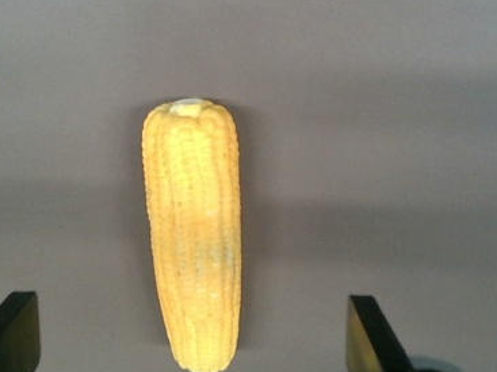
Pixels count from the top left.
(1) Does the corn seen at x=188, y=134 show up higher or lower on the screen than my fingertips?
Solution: higher
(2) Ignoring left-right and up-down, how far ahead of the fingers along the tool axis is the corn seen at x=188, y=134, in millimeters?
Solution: 96
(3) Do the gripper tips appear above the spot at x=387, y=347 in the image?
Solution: yes
